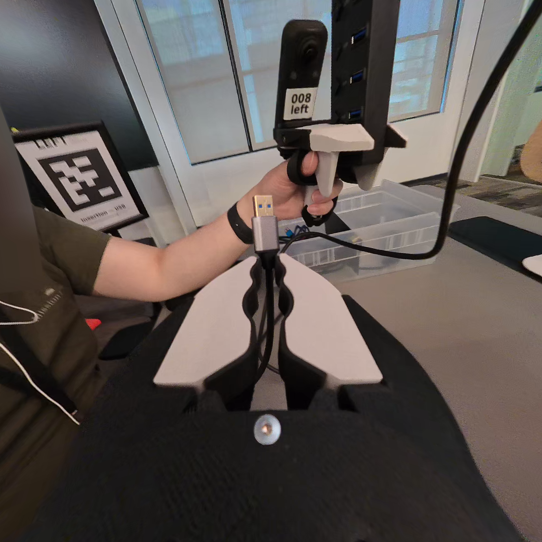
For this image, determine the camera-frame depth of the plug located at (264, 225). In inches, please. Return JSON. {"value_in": 5.4}
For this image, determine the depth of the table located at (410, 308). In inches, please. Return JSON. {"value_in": 12.6}
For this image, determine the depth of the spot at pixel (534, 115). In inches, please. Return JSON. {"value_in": 108.0}
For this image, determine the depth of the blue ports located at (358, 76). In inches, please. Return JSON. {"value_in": 6.4}
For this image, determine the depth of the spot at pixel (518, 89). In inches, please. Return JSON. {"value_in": 91.5}
